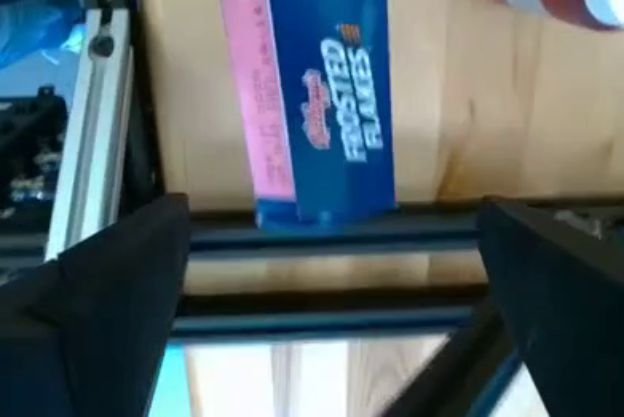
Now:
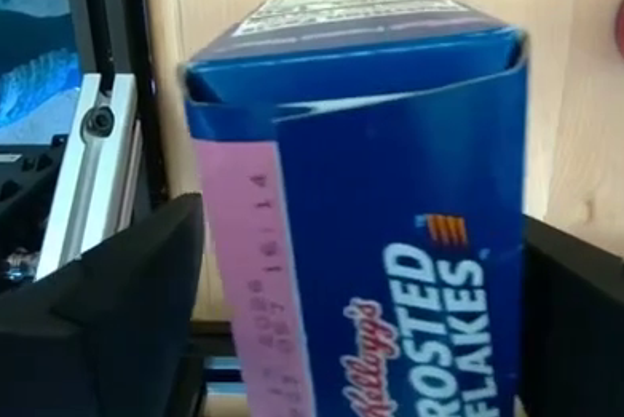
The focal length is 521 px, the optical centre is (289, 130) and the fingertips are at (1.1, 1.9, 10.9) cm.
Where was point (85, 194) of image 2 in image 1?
[94, 105]
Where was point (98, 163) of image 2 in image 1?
[103, 78]
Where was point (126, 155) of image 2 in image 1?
[123, 75]
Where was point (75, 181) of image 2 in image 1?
[86, 94]
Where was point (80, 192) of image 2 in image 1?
[90, 103]
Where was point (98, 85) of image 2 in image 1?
[99, 18]
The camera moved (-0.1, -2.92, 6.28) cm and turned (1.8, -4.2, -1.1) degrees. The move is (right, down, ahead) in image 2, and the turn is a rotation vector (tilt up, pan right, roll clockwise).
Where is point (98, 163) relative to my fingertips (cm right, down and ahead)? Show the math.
Same point in image 1: (103, 78)
Lens distortion: small
With the camera's turn undone = (103, 78) rotated by (-1.8, 4.2, 1.1) degrees = (146, 92)
Shift in y = 92 - 163 = -71 px
Pixels from centre = 92 - 130 = -38 px
Depth = (focal length * move down - pixels from centre * move ahead) / shift = (521 * (-2.92) - (-38) * 6.28) / (-71) = (-1521.32 - (-238.64)) / (-71) = -1282.68 / (-71) = 18.1 cm
Right of the camera = (x - centre x) * depth / focal length = (98 - 289) * 18.1 / 521 = -6.6 cm
Down from the camera = (y - centre y) * depth / focal length = (163 - 130) * 18.1 / 521 = 1.1 cm
From the fingertips = (right, down, depth) - fingertips = (-6.6, 1.1, 18.1) - (1.1, 1.9, 10.9) = (-7.7, -0.8, 7.2) cm
Between the fingers? no
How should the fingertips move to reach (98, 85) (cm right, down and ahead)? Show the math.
Same point in image 1: (99, 18)
Lens distortion: small
With the camera's turn undone = (99, 18) rotated by (-1.8, 4.2, 1.1) degrees = (144, 34)
Shift in y = 34 - 85 = -51 px
Pixels from centre = 34 - 130 = -96 px
Depth = (focal length * move down - pixels from centre * move ahead) / shift = (521 * (-2.92) - (-96) * 6.28) / (-51) = (-1521.32 - (-602.88)) / (-51) = -918.44 / (-51) = 18.0 cm
Right of the camera = (x - centre x) * depth / focal length = (98 - 289) * 18.0 / 521 = -6.6 cm
Down from the camera = (y - centre y) * depth / focal length = (85 - 130) * 18.0 / 521 = -1.6 cm
From the fingertips = (right, down, depth) - fingertips = (-6.6, -1.6, 18.0) - (1.1, 1.9, 10.9) = (-7.7, -3.5, 7.1) cm
Between the fingers? no
